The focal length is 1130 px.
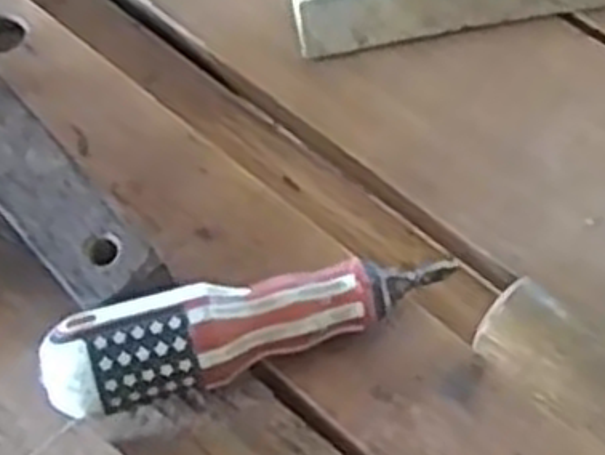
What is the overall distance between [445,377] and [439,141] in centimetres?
10.7

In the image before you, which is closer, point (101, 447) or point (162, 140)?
point (101, 447)

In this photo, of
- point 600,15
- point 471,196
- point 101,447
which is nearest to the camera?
point 101,447

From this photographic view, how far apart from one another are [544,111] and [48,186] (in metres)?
0.20

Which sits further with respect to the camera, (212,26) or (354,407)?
(212,26)

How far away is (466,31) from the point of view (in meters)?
0.48

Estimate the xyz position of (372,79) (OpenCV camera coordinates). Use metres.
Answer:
(0.029, -0.062, 0.473)

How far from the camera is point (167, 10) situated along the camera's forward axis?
0.52 m

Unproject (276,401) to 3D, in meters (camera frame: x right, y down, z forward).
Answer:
(-0.009, 0.059, 0.392)

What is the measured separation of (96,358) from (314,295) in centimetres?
7.4

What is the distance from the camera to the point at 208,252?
42.8cm

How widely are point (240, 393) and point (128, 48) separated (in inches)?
7.76

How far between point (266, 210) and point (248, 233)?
14 mm

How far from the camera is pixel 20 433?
0.40 metres

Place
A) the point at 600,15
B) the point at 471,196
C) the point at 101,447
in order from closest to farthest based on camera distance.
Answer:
the point at 101,447 < the point at 471,196 < the point at 600,15

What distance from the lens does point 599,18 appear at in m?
0.48

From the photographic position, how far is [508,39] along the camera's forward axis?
18.76 inches

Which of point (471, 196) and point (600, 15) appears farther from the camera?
point (600, 15)

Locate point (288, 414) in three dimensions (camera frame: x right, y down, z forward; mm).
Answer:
(-4, 63, 389)

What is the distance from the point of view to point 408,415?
383mm

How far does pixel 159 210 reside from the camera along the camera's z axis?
44.1 centimetres

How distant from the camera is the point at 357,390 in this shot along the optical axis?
391 mm
